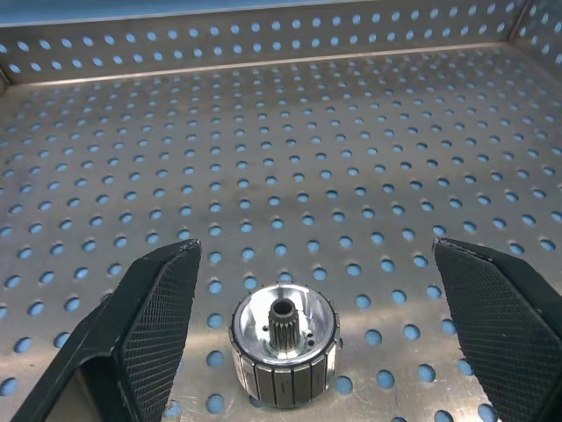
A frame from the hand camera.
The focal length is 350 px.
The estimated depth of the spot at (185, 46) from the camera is 34 centimeters.
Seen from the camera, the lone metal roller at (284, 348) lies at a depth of 15 centimeters.
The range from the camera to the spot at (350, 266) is 21 centimeters.
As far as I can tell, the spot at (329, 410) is 16 centimeters from the camera.
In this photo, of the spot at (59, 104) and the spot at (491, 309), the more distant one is the spot at (59, 104).
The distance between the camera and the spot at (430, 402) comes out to 16 centimeters.
